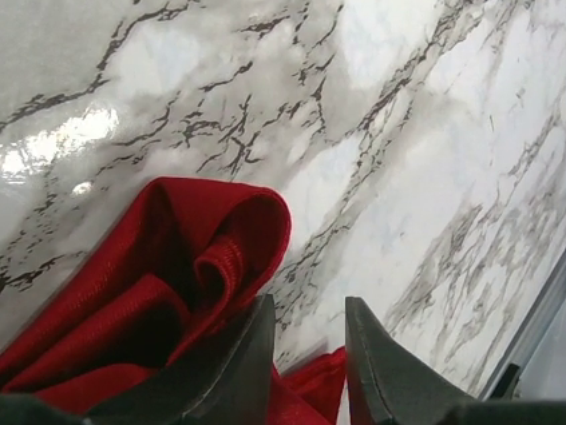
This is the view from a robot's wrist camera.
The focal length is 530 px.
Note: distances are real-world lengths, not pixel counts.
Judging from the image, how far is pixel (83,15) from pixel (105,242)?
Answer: about 4 centimeters
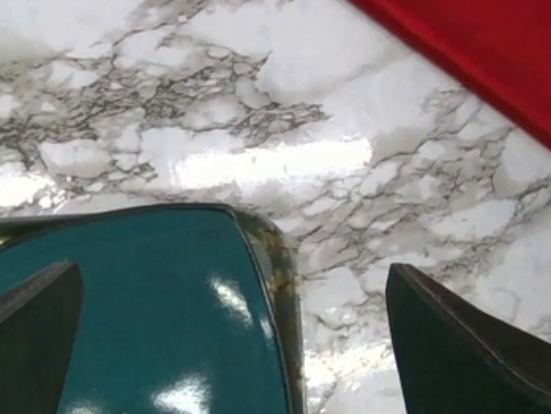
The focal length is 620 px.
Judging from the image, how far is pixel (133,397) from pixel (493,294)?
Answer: about 27 centimeters
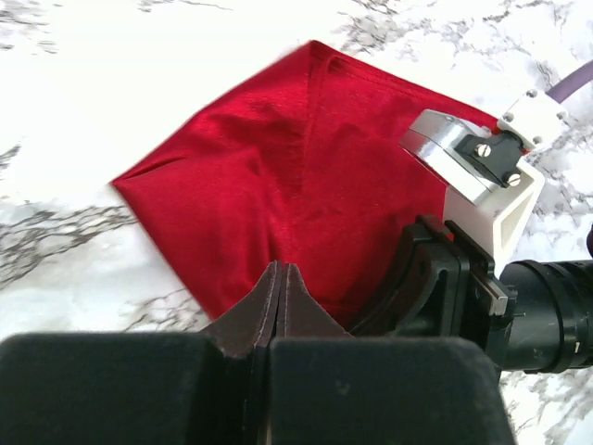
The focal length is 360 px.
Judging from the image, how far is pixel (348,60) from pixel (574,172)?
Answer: about 27 centimeters
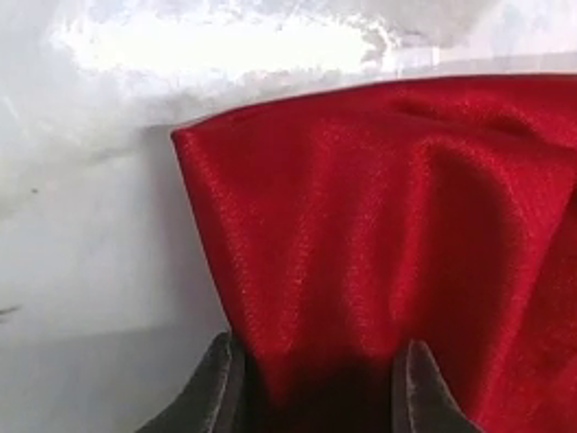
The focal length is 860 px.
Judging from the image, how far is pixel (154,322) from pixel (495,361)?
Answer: about 6 centimeters
